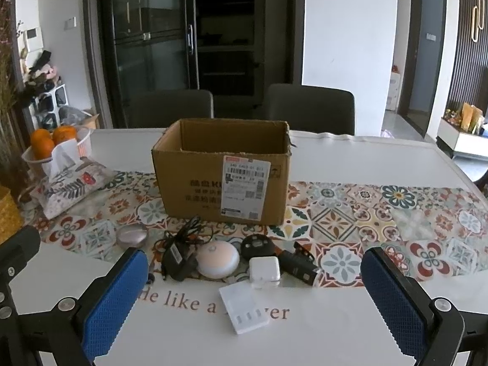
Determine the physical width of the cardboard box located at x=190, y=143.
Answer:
9.1 in
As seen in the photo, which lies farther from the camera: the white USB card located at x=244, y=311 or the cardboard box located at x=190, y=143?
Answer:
the cardboard box
